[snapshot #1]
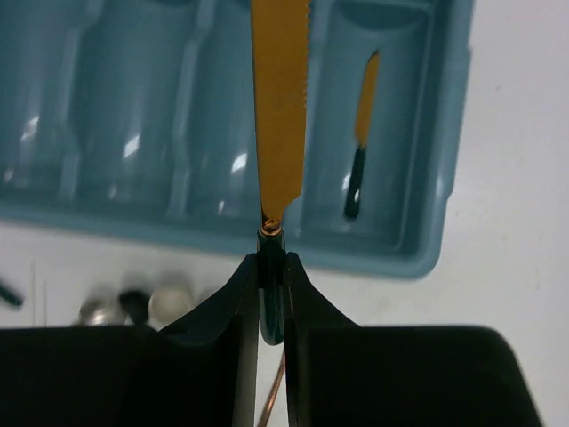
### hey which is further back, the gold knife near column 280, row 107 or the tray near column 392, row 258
the tray

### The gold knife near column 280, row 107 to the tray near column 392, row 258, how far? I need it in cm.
25.2 centimeters

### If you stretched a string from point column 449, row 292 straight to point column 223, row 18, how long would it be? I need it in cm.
39.5 centimeters

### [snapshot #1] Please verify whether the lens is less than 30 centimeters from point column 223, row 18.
no

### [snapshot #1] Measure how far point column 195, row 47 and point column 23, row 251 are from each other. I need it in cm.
31.9 centimeters

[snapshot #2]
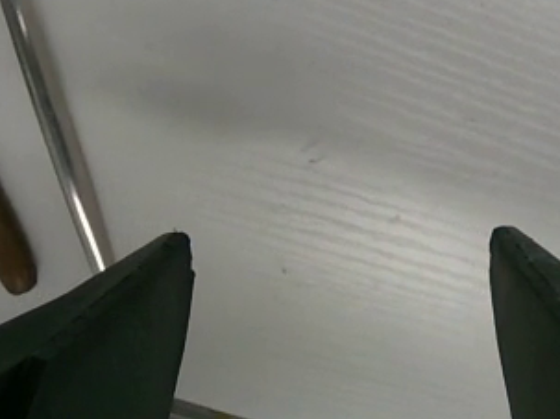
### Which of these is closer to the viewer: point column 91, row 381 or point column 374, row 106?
point column 91, row 381

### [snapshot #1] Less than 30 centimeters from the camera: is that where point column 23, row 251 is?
no

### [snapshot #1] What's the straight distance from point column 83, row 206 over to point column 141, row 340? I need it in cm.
37.7 centimeters

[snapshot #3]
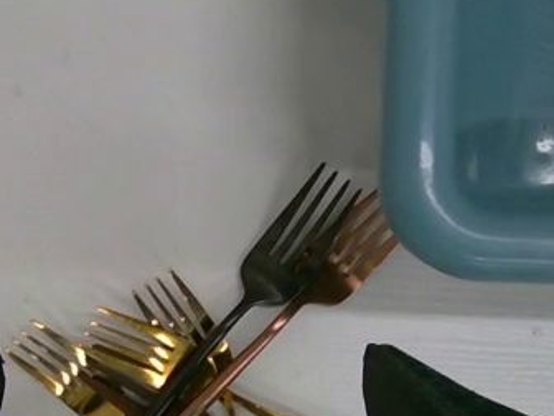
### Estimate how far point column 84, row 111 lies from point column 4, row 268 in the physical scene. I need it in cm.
7.7 centimeters

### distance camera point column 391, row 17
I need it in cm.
19.3 centimeters

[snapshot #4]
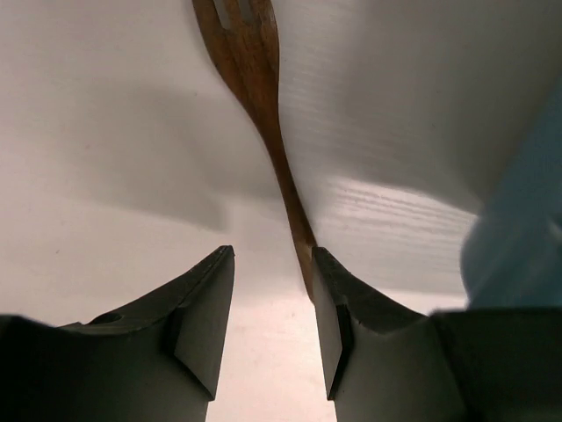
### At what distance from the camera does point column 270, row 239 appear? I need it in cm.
16.5 centimeters

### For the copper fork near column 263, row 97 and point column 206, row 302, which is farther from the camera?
the copper fork near column 263, row 97

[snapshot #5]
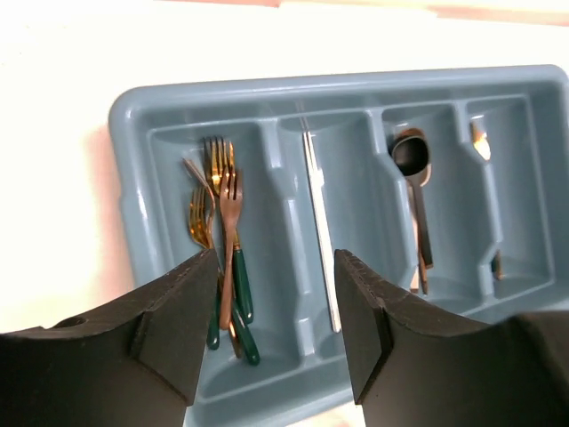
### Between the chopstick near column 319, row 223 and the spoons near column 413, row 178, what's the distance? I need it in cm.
12.0 centimeters

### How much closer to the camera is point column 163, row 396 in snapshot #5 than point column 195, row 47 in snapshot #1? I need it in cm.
24.8 centimeters

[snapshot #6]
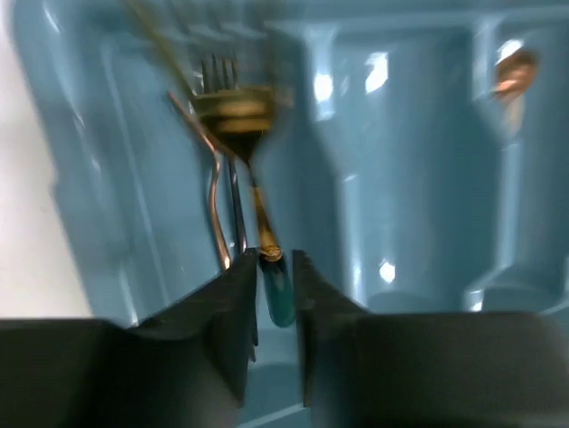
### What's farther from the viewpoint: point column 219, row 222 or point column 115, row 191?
point column 219, row 222

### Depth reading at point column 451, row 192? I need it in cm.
27.7 centimeters

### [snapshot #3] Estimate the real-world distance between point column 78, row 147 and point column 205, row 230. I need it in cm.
6.6 centimeters

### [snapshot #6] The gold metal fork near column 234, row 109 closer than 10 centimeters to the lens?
no

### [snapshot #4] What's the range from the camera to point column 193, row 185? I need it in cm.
14.8 centimeters

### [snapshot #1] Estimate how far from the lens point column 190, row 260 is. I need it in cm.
41.2 centimeters

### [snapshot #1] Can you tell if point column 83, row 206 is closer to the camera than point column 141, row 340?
no

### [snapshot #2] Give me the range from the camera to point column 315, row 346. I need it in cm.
24.3 centimeters

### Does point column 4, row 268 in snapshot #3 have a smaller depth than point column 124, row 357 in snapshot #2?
no

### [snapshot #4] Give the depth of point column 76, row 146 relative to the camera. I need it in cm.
13.8 centimeters

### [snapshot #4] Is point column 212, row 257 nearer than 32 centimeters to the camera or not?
yes

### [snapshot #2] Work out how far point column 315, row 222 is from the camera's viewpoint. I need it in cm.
22.8 centimeters

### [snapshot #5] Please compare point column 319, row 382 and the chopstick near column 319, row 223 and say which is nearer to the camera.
point column 319, row 382

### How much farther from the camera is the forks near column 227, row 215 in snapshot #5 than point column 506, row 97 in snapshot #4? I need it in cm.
22.2 centimeters

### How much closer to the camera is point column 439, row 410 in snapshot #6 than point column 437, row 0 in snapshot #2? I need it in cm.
17.2 centimeters

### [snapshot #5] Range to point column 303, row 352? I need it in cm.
34.2 centimeters

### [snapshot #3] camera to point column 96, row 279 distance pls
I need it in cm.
27.2 centimeters

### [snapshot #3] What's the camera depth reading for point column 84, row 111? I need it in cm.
28.0 centimeters

